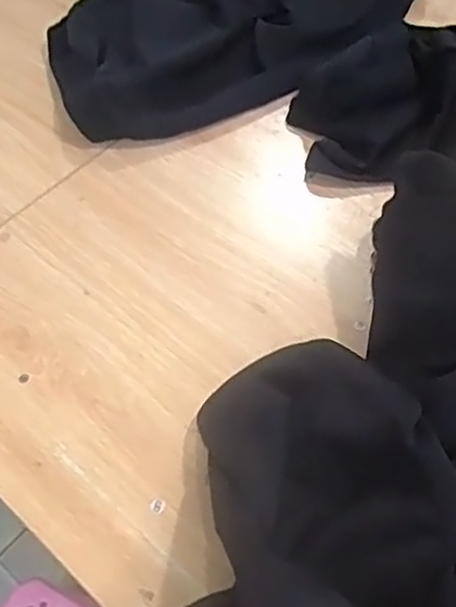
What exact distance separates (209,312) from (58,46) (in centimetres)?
36.9

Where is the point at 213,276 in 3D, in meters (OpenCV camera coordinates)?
(-0.013, -0.024, 0.603)

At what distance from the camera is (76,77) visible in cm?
71.9

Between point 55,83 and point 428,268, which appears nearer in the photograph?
point 428,268

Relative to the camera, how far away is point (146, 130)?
70.5cm

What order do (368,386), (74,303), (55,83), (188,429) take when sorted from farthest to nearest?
(55,83) → (74,303) → (188,429) → (368,386)

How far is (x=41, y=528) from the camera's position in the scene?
1.620 ft

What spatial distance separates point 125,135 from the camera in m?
0.702

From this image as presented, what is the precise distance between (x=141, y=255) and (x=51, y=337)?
105 mm

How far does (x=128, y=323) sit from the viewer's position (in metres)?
0.579

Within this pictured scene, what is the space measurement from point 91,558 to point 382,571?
0.643ft

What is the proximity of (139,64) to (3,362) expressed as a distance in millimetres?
323

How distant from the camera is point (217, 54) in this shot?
71.4 cm

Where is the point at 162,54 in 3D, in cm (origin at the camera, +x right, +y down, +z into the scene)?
(-6.6, -24.9, 69.7)

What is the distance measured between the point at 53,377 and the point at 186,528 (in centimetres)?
16.4

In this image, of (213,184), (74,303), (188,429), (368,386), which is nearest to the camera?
(368,386)

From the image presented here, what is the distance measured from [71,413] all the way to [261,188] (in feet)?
0.883

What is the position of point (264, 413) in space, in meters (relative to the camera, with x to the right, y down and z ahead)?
(0.026, 0.078, 0.495)

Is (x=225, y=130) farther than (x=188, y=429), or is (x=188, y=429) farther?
(x=225, y=130)

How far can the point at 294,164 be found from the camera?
668mm

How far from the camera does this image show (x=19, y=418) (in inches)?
21.29

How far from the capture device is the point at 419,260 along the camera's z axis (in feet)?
1.603

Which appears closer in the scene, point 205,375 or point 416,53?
point 205,375
